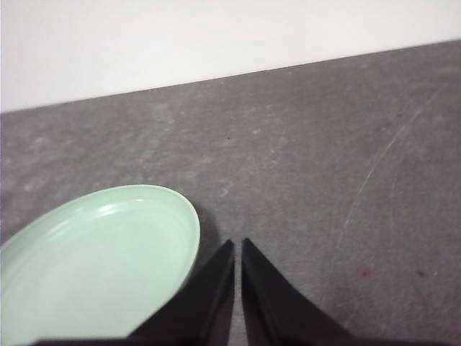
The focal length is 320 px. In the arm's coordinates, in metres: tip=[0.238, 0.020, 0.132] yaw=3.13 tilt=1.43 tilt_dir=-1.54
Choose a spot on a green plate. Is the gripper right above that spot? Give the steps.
Green plate: at (94, 263)
Where the gripper would land: below the picture
Error right in the picture ≈ -0.159 m
Error up in the picture ≈ 0.125 m
Picture right, in the arm's axes = (cos(yaw), sin(yaw)) = (cos(3.13), sin(3.13)) = (-1.000, 0.012)
Picture up, in the arm's axes = (-sin(yaw), cos(yaw)) = (-0.012, -1.000)
Move = error right × picture right + error up × picture up = -0.159 × (-1.000, 0.012) + 0.125 × (-0.012, -1.000) = (0.158, -0.127) m
New position = tip + move = (0.238, 0.020) + (0.158, -0.127) = (0.396, -0.107) m
Distance to move = √(0.158² + (-0.127)²) = 0.203 m
Lined up (within 0.02 m)? 0.203 ≥ 0.02, so no
